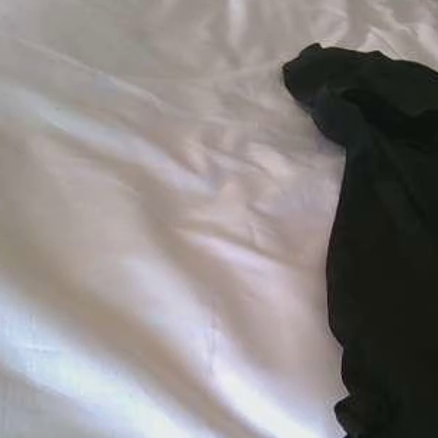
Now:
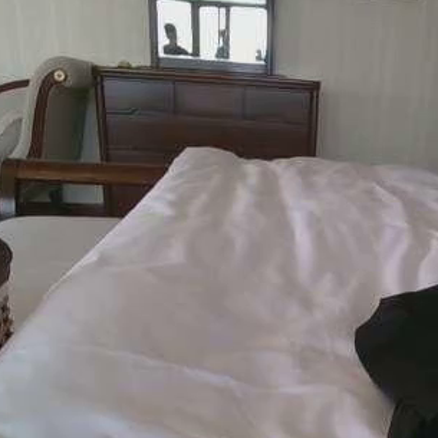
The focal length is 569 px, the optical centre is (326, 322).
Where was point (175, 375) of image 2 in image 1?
[102, 81]
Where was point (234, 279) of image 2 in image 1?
[162, 25]
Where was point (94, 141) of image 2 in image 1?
out of view
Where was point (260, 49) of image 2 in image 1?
out of view
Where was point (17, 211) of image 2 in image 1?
out of view
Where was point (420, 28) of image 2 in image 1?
out of view
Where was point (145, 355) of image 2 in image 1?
[71, 58]
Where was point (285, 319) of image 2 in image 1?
[212, 69]
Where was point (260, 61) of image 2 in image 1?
out of view
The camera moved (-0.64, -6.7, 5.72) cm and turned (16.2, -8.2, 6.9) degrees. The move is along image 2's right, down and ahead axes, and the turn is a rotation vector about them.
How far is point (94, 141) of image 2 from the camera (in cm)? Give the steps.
In image 1: out of view, so can't triangulate
Depth ≈ 313.1 cm
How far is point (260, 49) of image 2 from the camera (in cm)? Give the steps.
In image 1: out of view, so can't triangulate
Depth ≈ 325.5 cm
